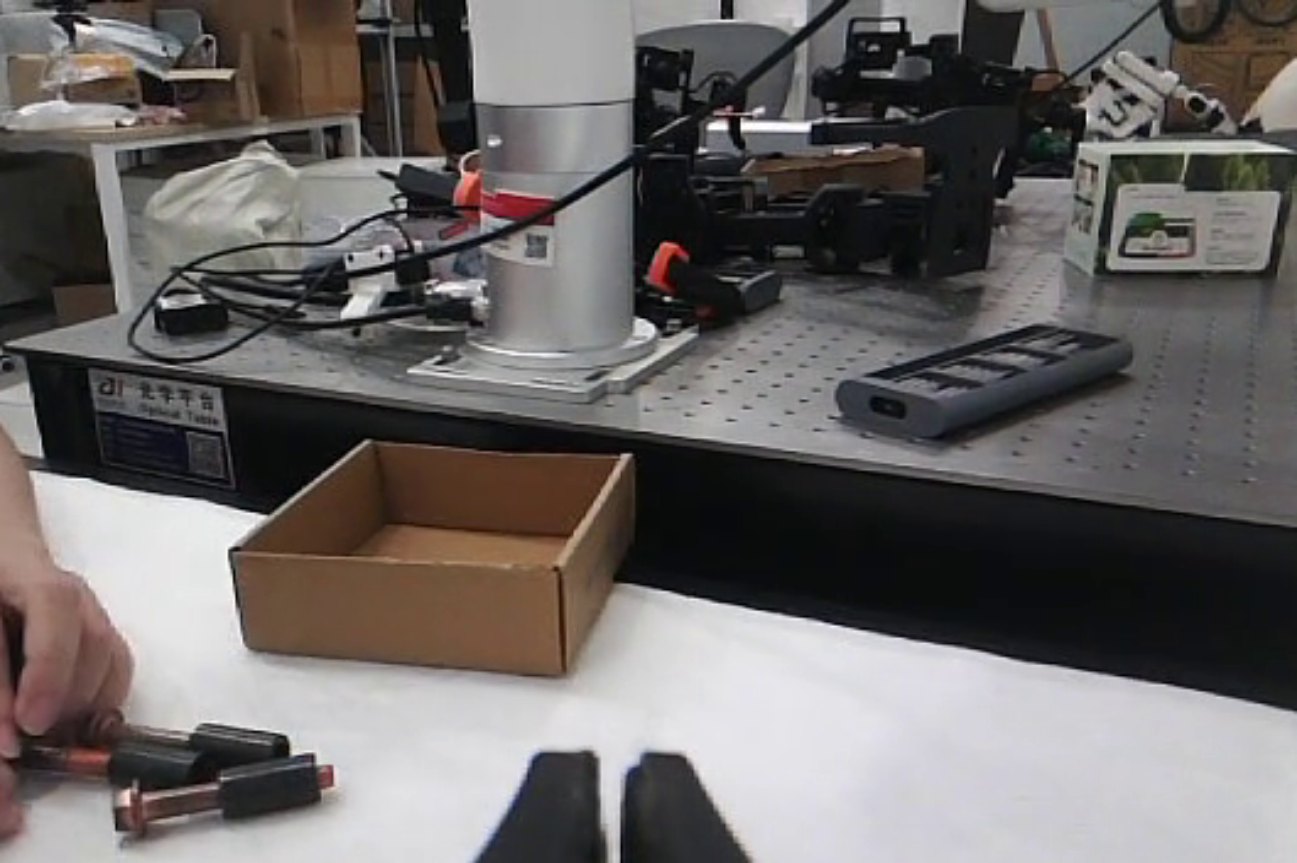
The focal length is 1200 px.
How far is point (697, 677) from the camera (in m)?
0.532
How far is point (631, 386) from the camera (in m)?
0.711
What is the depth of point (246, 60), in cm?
329.1
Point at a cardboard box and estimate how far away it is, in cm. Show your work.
Pixel: (1160, 207)
Edges: (1181, 270), (1184, 140)
Size in pixels = sqrt((1184 - 1181)**2 + (270 - 140)**2) = 130 px
Physical size ~ 9.2 cm
Distance = focal length * physical size / size in pixels = 1200 * 9.2 / 130 = 84.9 cm
